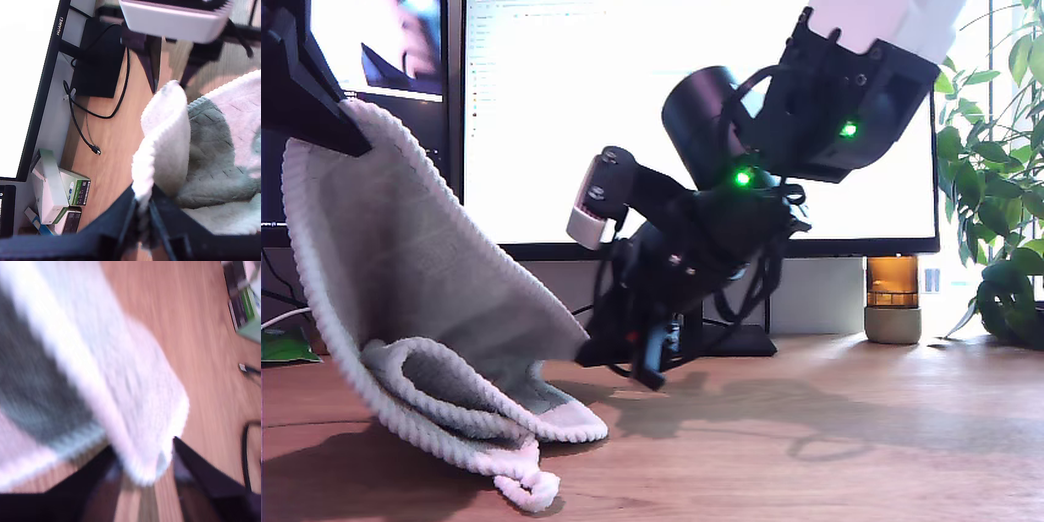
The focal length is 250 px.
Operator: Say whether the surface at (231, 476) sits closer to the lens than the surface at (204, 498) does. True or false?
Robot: False
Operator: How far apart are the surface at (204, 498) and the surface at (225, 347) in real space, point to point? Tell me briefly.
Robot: The distance is about 23.7 centimetres.
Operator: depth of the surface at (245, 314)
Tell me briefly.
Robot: I'd say 29.9 centimetres.
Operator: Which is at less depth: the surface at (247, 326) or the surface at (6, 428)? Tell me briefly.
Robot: The nearer one is the surface at (6, 428).
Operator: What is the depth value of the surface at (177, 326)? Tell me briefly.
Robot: About 24.7 centimetres.
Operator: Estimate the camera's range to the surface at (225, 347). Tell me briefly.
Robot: Around 28.4 centimetres.
